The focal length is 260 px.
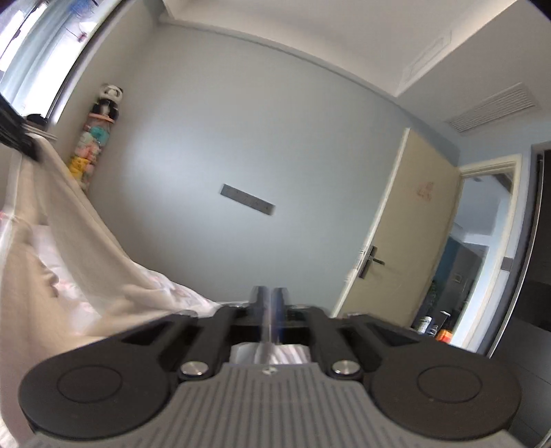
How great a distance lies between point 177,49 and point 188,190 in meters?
1.39

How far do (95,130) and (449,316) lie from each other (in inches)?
204.13

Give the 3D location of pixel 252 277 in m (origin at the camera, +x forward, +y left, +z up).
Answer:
(1.978, 0.150, -0.357)

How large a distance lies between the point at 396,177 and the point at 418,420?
2054 mm

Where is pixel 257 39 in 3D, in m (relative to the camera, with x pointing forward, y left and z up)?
(1.808, 0.122, 1.702)

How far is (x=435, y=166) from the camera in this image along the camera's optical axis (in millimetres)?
1853

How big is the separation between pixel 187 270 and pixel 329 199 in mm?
1252

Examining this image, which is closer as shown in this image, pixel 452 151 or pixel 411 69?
pixel 411 69

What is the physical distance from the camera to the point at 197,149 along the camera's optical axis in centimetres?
192.6

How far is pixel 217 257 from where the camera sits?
196.5cm

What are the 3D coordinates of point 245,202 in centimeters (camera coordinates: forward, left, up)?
(196.9, 19.9, 22.7)

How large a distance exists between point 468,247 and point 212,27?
15.219 ft

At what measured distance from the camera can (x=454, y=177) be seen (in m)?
1.90

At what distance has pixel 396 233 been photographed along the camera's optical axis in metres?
1.84

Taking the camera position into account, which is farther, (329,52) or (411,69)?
(329,52)

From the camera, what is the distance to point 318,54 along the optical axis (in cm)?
179.9

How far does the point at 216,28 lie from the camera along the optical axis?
69.76 inches

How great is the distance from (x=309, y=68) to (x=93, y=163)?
6.779 ft

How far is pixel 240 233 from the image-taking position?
1.97 meters

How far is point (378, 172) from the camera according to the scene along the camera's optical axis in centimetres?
194.9

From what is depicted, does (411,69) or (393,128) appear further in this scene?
(393,128)
